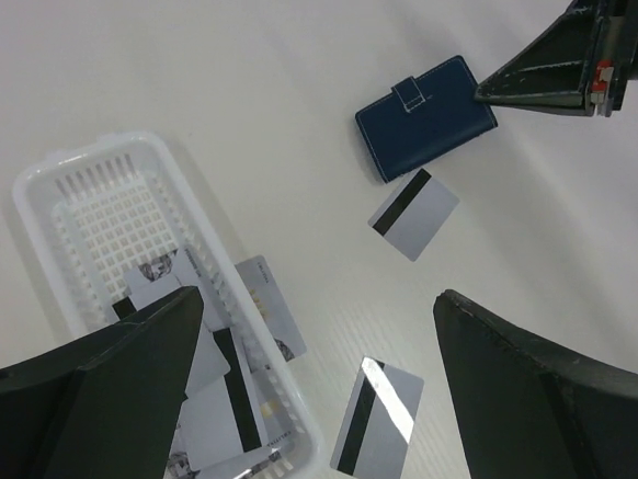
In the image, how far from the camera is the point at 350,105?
41.8 centimetres

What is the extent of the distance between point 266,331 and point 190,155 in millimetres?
170

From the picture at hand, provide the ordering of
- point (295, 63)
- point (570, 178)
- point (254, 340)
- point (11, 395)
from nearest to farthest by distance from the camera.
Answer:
point (11, 395) → point (254, 340) → point (295, 63) → point (570, 178)

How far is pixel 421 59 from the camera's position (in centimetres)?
46.1

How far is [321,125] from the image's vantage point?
15.83 inches

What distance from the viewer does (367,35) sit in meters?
0.455

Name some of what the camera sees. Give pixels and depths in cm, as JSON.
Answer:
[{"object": "card holder", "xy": [428, 114], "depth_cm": 37.1}, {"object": "white basket", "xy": [89, 163], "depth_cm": 30.8}]

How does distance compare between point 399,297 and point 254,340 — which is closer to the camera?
point 254,340

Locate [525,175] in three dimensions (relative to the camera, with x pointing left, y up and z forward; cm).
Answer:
(-21.1, 6.5, 43.9)

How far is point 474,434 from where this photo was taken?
112 millimetres

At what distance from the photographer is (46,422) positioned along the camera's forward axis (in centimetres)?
6.6

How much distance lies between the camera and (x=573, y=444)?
0.224ft

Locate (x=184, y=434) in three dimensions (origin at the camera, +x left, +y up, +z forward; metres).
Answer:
(0.092, -0.134, 0.289)

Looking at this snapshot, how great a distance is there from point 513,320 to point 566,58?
0.702 feet

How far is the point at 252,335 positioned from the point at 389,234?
157mm

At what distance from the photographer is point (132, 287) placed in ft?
1.016

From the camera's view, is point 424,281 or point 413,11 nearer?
point 424,281

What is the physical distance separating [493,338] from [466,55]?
45.9cm
